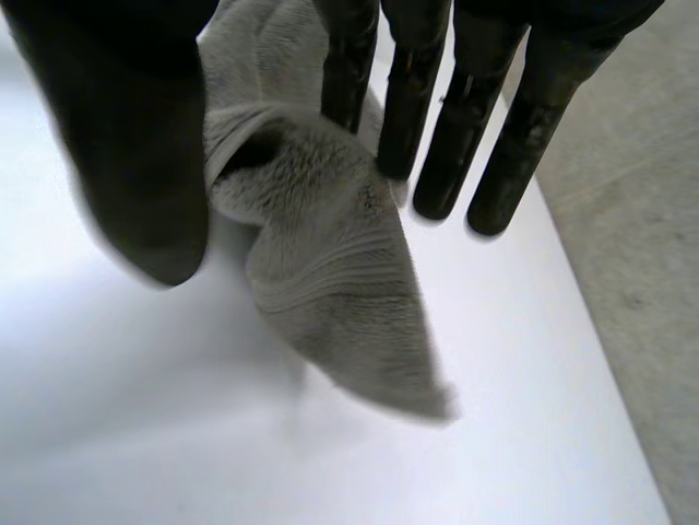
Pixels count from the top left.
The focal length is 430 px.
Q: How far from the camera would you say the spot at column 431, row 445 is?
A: Maybe 38.4 cm.
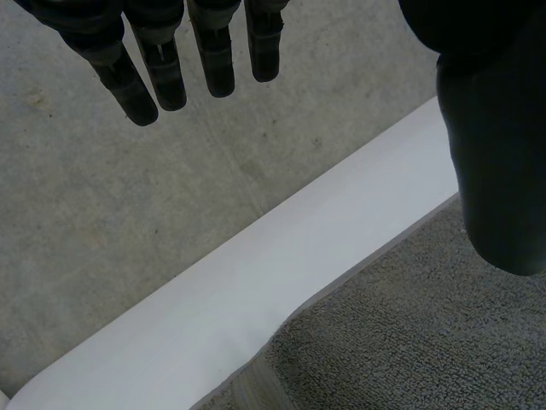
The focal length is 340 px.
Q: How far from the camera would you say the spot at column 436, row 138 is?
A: Maybe 61.6 cm.
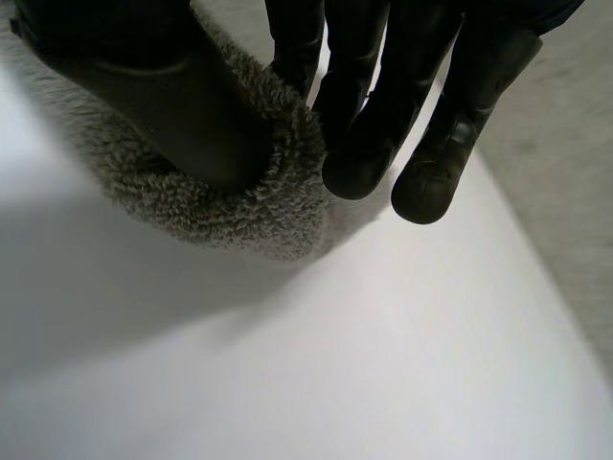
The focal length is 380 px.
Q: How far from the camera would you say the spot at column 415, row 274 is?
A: Maybe 29.9 cm.
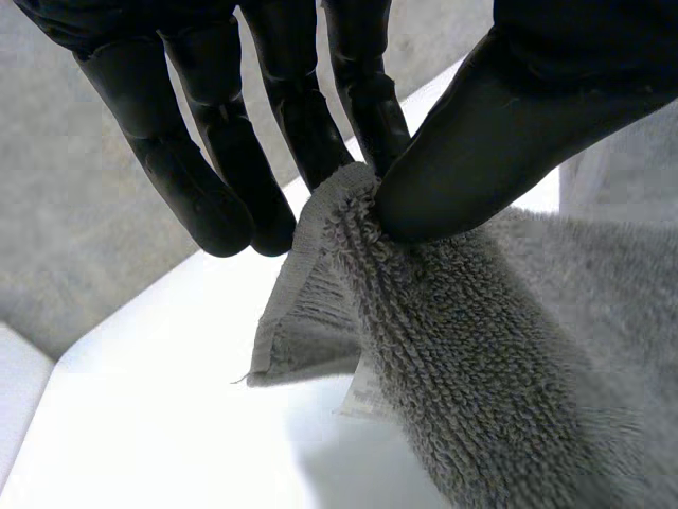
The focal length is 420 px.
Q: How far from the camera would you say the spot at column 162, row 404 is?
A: Maybe 36.6 cm.
